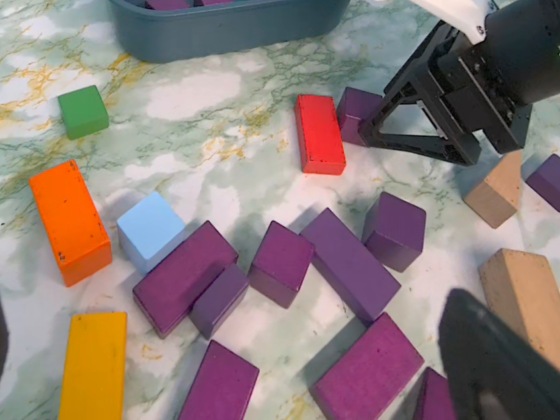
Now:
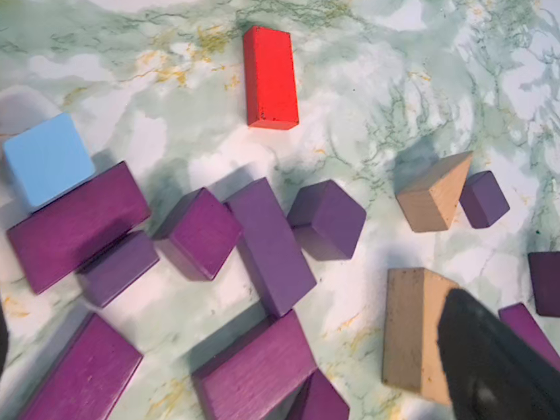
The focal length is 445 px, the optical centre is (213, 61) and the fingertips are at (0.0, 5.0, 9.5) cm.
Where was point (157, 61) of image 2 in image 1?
[218, 145]
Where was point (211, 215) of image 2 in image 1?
[284, 240]
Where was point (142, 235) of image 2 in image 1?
[232, 270]
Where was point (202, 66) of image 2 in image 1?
[254, 139]
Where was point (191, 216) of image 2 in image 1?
[268, 245]
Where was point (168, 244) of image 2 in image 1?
[256, 276]
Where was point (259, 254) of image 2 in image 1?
[340, 271]
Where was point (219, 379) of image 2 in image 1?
[330, 381]
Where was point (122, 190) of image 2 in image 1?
[212, 242]
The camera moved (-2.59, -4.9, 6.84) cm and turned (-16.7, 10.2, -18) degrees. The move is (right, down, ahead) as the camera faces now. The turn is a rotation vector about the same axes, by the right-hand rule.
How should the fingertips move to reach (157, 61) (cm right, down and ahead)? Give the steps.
In image 1: (218, 145)
Lens distortion: small, but non-square pixels can throw off triangulation
Depth by eye ≈ 27.0 cm
Right of the camera = (x − centre x) × depth ÷ focal length = (157 − 213) × 27.0 ÷ 445 = -3.4 cm
Down from the camera = (y − centre y) × depth ÷ focal length = (61 − 61) × 27.0 ÷ 445 = 0.0 cm
Offset = (right, down, depth) − fingertips = (-3.4, 0.0, 27.0) − (0.0, 5.0, 9.5) = (-3.4, -5.0, 17.5) cm
Between the fingers? no
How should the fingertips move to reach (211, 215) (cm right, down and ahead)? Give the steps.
In image 1: (284, 240)
Lens distortion: small
Without the rotation = (284, 240) rotated by (16.7, -10.2, 18) degrees = (168, 103)
Disparity in y = 103 − 215 = -112 px
Pixels from centre = 103 − 61 = 42 px
Depth = (focal length × move down − pixels from centre × move ahead) ÷ disparity = (445 × (-4.9) − 42 × 6.84) ÷ (-112) = (-2180.5 − 287.28) ÷ (-112) = -2467.78 ÷ (-112) = 22.0 cm
Right of the camera ≈ -0.1 cm
Down from the camera ≈ 7.2 cm
Offset = (right, down, depth) − fingertips = (-0.1, 7.2, 22.0) − (0.0, 5.0, 9.5) = (-0.1, 2.2, 12.5) cm
Between the fingers? no
